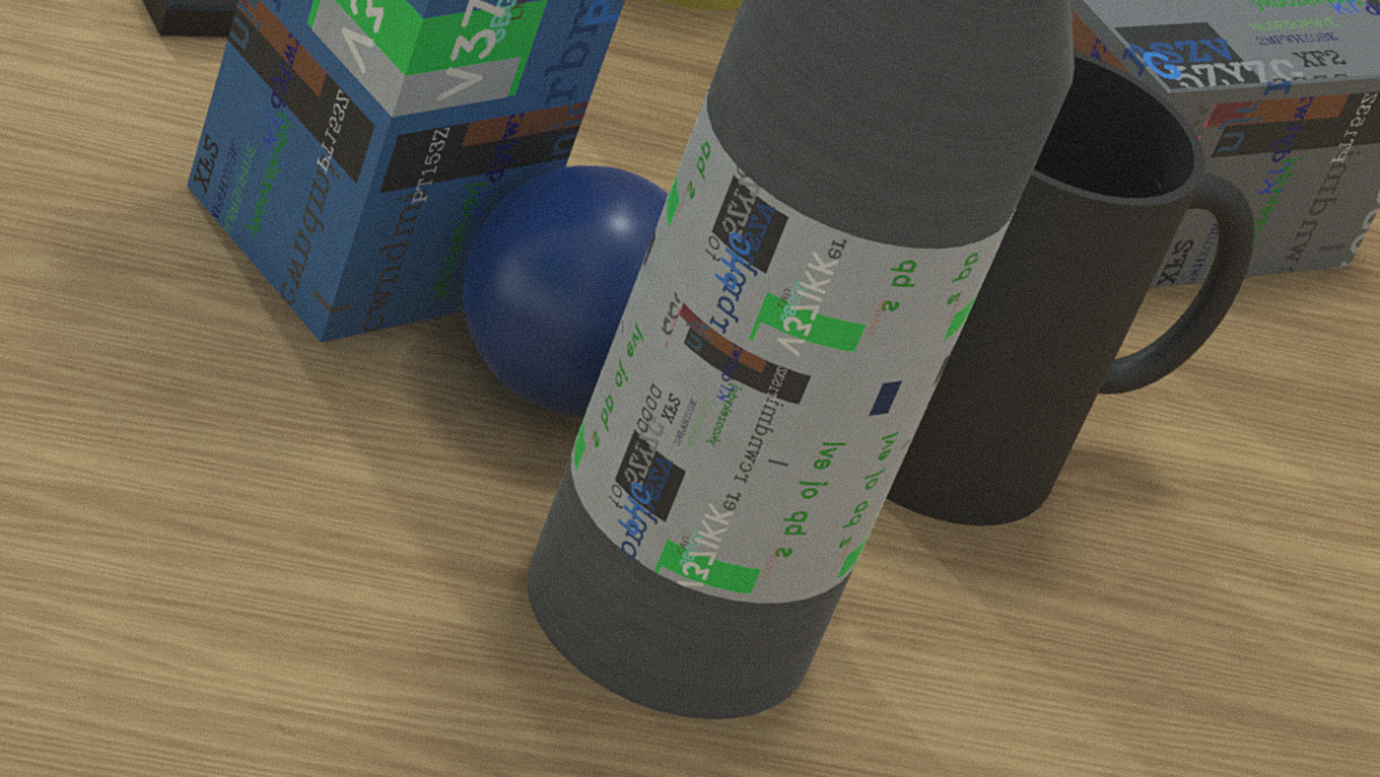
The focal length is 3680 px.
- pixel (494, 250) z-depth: 0.955 metres
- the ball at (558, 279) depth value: 0.944 metres
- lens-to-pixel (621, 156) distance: 1.093 metres
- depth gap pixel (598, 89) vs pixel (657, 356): 0.256 metres
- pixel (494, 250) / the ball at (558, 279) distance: 0.022 metres
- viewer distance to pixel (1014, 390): 0.975 metres
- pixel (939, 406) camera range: 0.982 metres
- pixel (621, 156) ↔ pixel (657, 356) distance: 0.240 metres
